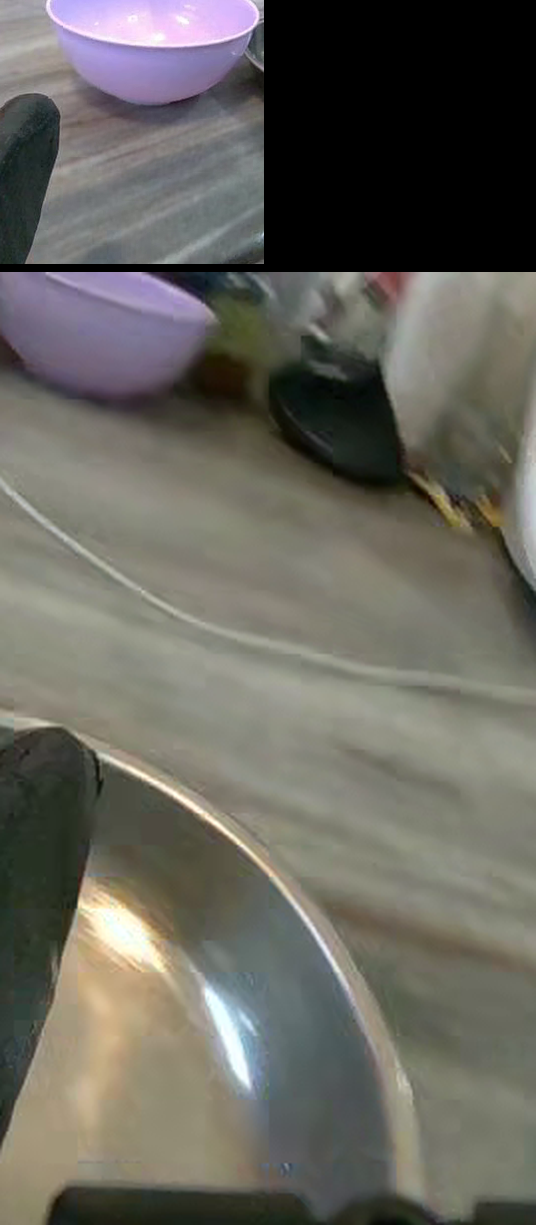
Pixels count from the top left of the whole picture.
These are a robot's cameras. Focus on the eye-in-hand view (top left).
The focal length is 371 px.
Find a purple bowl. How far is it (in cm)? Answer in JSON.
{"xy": [151, 30], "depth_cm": 30.7}
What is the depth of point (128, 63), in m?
0.20
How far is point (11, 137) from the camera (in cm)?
7.3
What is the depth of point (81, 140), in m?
0.22
